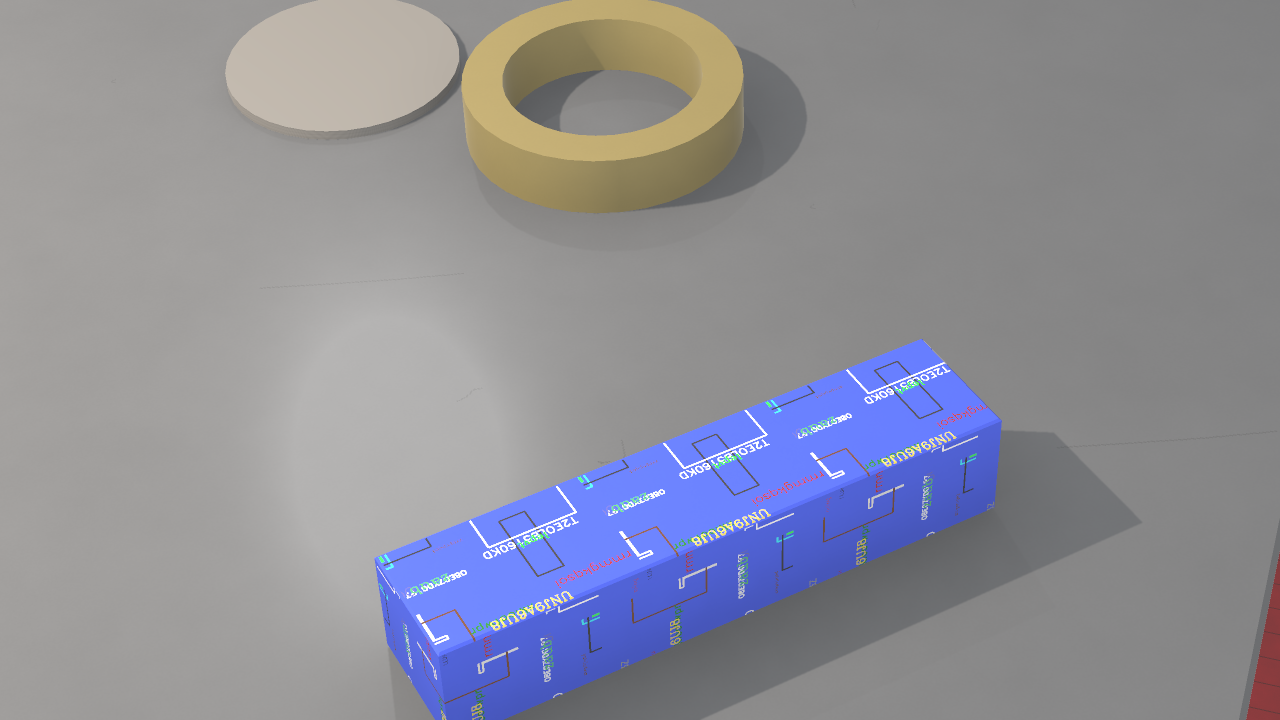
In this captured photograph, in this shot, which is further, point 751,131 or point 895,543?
point 751,131

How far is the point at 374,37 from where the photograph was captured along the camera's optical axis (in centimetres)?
100.1

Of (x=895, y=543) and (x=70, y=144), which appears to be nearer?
(x=895, y=543)

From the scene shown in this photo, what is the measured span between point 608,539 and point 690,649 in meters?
0.047

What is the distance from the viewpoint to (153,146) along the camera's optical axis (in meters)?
0.958

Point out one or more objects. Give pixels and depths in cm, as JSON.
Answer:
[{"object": "coaster", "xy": [342, 68], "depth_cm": 98.5}]

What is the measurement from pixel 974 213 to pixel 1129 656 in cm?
21.7

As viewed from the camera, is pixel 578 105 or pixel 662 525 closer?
pixel 662 525

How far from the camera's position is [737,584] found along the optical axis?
0.754 m

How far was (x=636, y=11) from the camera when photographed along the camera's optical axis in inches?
38.30

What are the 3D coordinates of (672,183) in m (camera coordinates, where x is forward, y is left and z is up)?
(0.917, -0.012, 0.065)

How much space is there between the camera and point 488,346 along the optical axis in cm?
86.4

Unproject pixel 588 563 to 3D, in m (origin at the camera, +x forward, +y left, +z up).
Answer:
(0.730, 0.015, -0.060)

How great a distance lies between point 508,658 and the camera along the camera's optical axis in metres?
0.722

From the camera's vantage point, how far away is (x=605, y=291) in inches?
34.81

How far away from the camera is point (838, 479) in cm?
75.3

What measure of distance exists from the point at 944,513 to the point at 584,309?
0.162 m

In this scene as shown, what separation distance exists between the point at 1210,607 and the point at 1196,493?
0.050 metres
